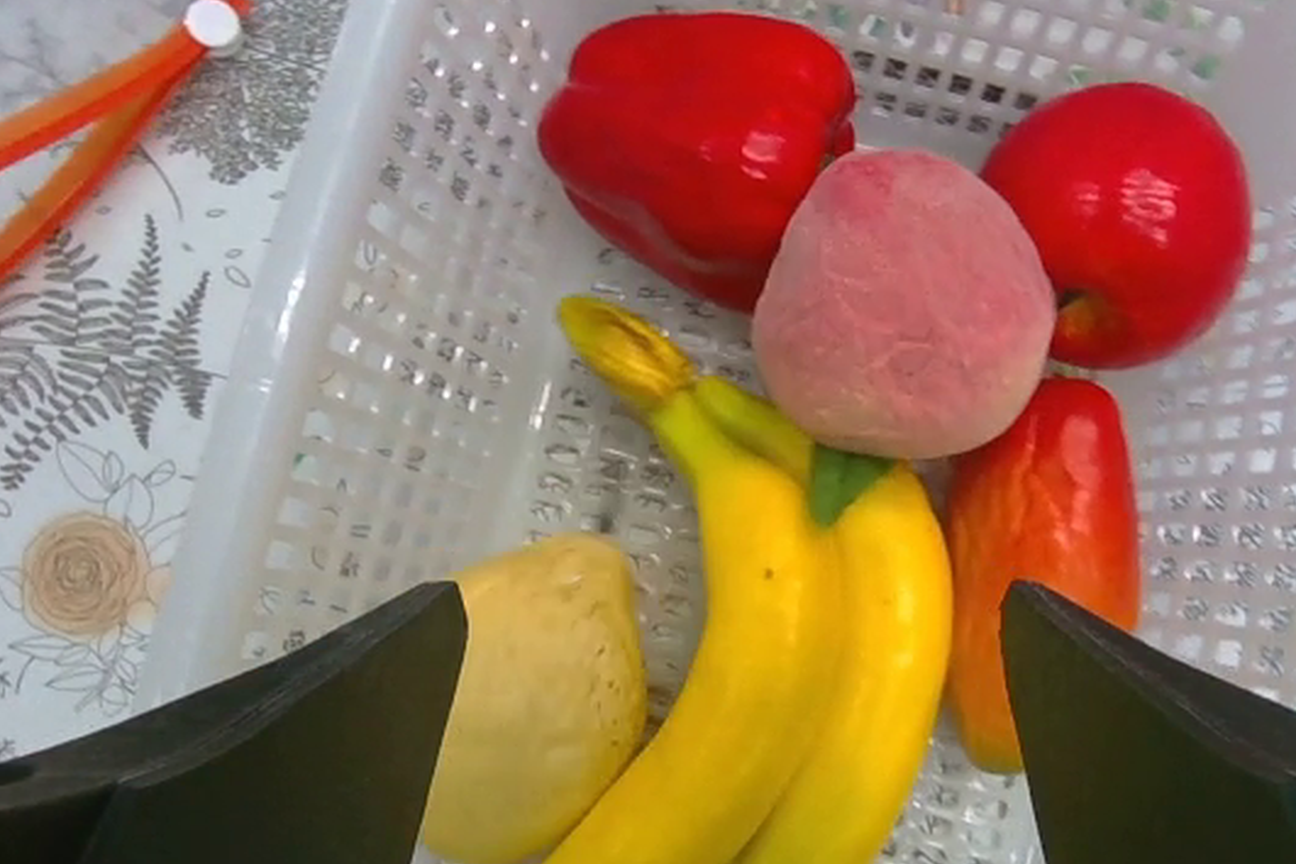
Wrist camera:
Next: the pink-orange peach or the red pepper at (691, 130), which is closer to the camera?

the pink-orange peach

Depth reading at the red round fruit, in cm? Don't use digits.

twenty-four centimetres

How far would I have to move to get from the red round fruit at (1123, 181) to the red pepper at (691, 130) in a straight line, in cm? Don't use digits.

eleven centimetres

